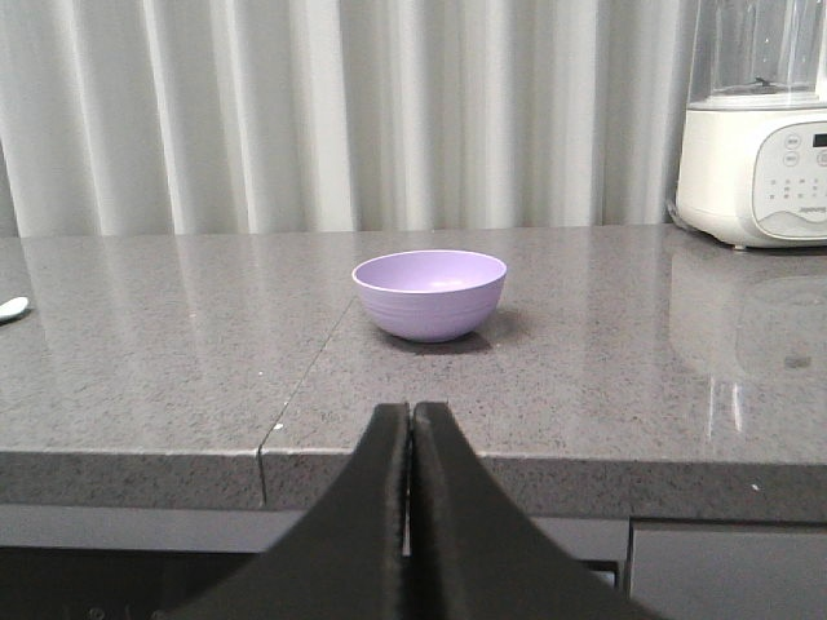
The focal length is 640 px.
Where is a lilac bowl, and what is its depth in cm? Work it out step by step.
Pixel: (427, 296)
Opposite edges: (359, 295), (499, 295)
Span in pixels = 499 − 359 = 140 px
Real span ≈ 11.4 cm
Distance from the camera = focal length × real span ÷ span in pixels = 640 × 11.4 ÷ 140 = 52.1 cm
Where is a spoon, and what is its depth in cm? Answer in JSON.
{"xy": [21, 304], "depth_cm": 66.5}
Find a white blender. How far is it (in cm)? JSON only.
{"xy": [753, 158], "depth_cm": 71.9}
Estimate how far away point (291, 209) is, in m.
1.045
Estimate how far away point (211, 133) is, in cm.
102.6
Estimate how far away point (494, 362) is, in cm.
50.0
